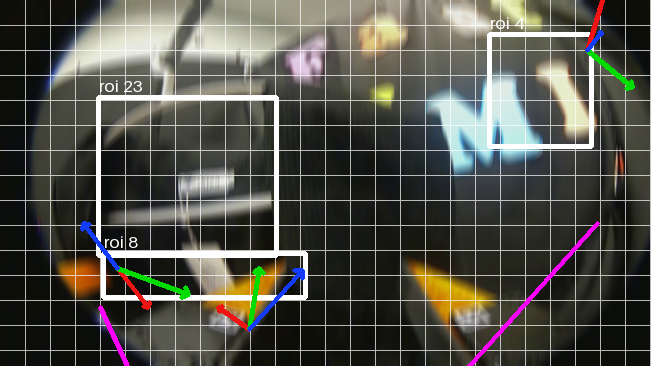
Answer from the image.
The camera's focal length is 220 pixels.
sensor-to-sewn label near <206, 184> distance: 14.3 cm.
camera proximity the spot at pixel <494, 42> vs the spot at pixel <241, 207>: The spot at pixel <241, 207>.
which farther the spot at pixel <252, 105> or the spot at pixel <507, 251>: The spot at pixel <252, 105>.
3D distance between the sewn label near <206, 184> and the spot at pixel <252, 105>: 117.6 cm.
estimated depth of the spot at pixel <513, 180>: 42.6 cm.
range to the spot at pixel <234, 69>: 120.4 cm.
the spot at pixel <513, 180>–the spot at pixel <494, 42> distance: 57.5 cm.
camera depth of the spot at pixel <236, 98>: 116.2 cm.
